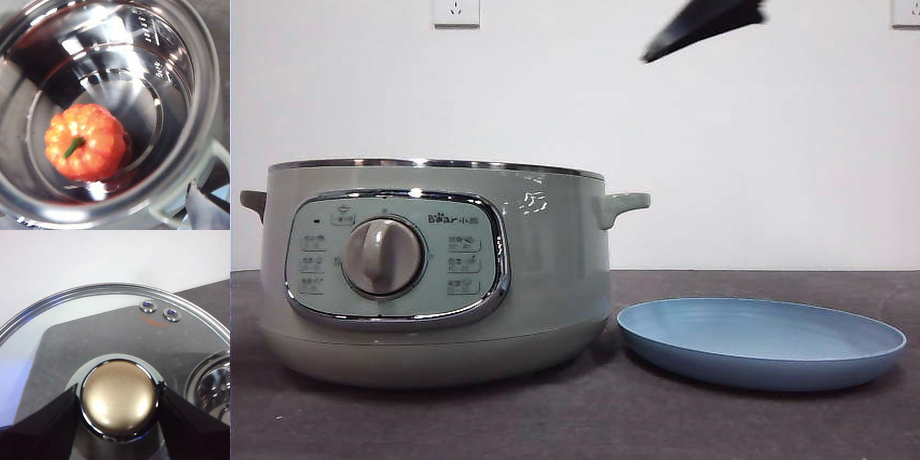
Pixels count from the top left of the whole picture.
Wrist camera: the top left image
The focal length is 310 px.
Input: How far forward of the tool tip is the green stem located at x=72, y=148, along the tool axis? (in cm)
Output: 13.7 cm
